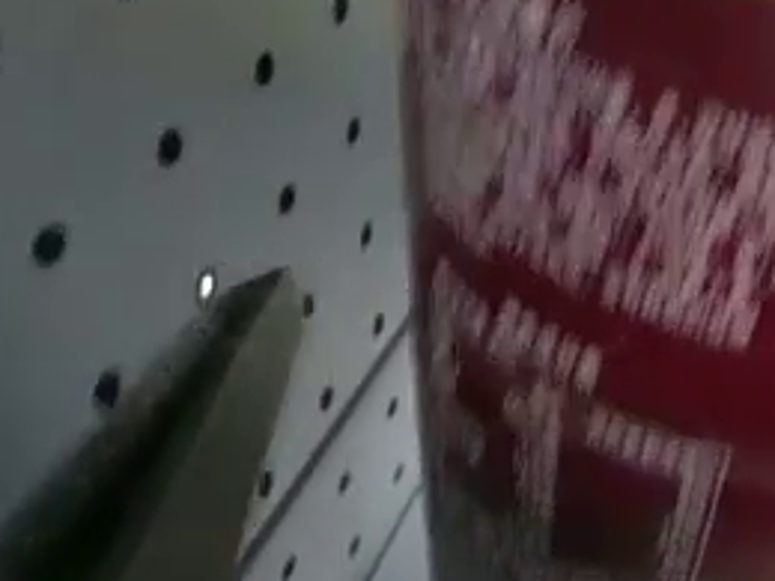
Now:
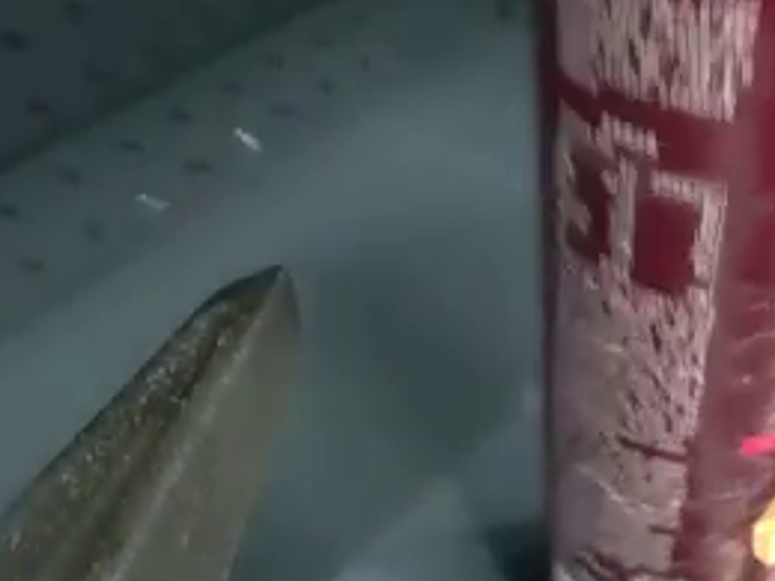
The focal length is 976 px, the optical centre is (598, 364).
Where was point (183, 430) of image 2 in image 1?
on the gripper
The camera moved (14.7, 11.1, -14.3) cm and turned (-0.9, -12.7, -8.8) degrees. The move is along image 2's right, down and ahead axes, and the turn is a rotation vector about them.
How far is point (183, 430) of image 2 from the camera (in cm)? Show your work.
Match in image 1: it moves with the camera, so can't triangulate
Estimated depth ≈ 9.2 cm
